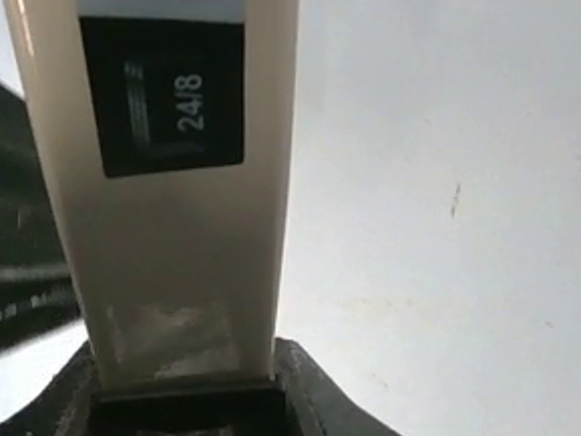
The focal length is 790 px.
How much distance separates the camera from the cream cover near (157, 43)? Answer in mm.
Around 84 mm.
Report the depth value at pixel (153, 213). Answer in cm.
Around 9.9 cm.
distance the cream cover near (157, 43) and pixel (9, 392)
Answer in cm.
Around 34.5 cm.
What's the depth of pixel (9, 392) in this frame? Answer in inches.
Around 15.1 in.
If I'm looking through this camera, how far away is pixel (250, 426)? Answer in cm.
Around 12.6 cm.
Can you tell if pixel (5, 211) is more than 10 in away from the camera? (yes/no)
No.
